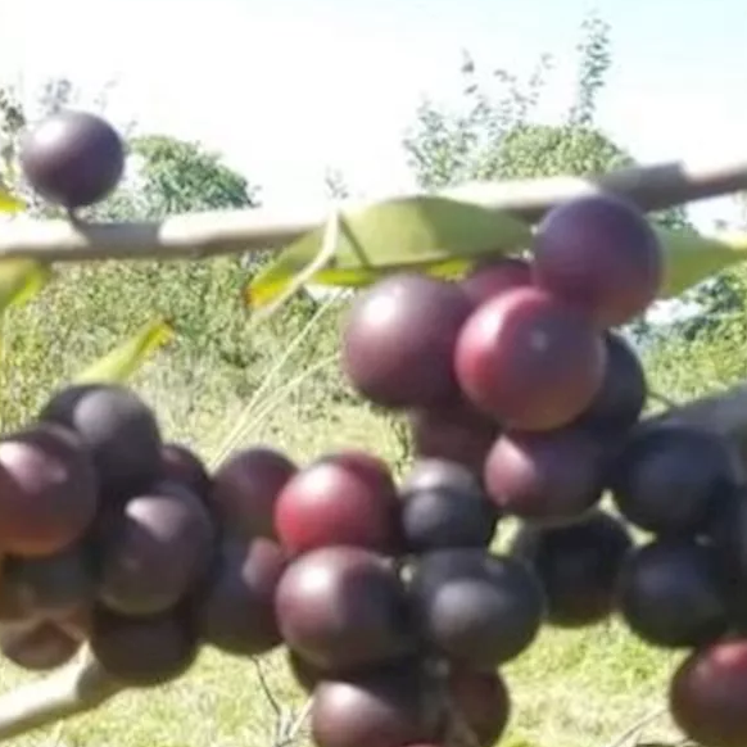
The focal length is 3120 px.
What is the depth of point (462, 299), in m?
0.324
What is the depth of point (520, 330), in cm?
31.0
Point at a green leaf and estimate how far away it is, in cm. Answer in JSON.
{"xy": [389, 243], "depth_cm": 32.8}
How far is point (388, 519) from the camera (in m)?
0.325
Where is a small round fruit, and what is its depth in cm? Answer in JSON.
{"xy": [529, 361], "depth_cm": 30.9}
